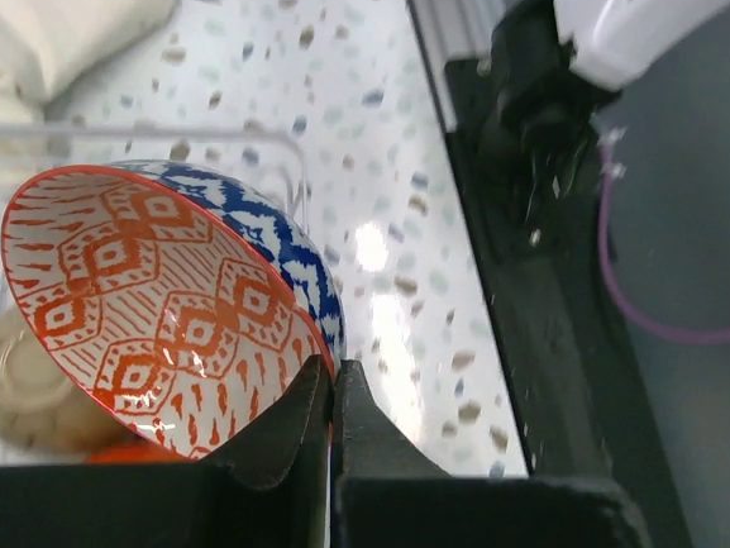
1. camera to the point at [504, 96] distance pls
A) 32.9cm B) 22.1cm
A
2. camera to the point at [48, 386] distance pls
A) 26.9cm B) 108.3cm C) 54.0cm D) 13.4cm
A
3. camera to the point at [34, 354] distance pls
A) 27.3cm B) 44.3cm
A
4. camera to the point at [12, 151] distance pls
A) 19.9cm B) 35.8cm
B
5. camera to the point at [516, 158] distance pls
A) 11.0cm B) 75.1cm C) 39.6cm D) 20.9cm
C
6. camera to the point at [477, 414] distance pls
A) 17.5cm B) 8.0cm C) 38.5cm
C
